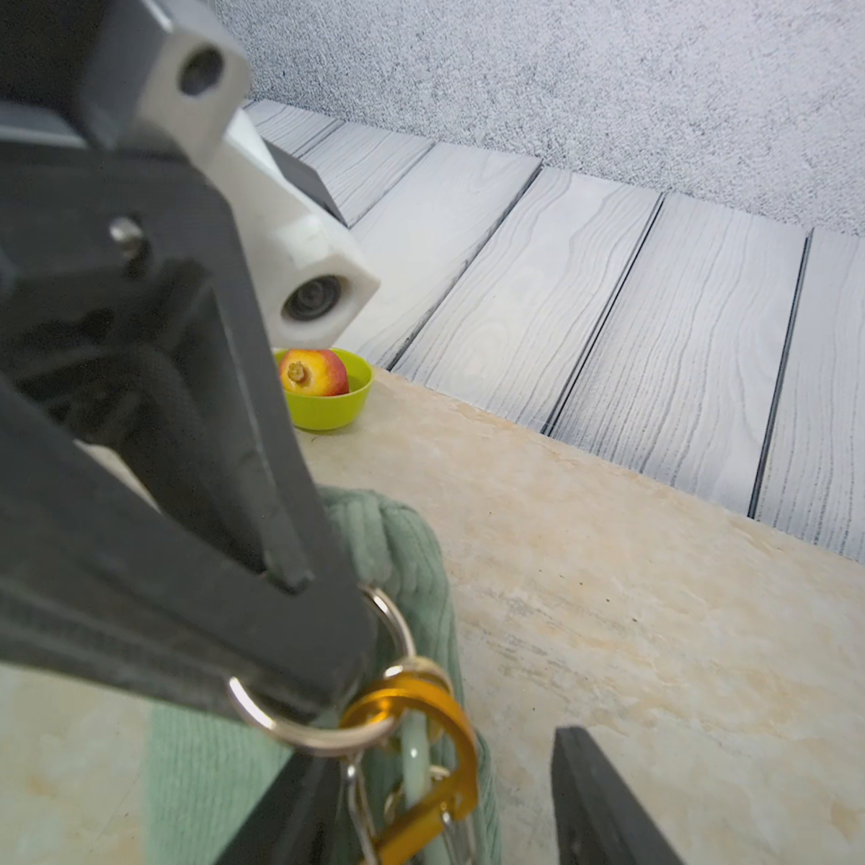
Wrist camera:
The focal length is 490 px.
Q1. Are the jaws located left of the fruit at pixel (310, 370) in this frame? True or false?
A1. false

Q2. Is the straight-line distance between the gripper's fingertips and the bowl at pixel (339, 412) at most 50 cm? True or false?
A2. true

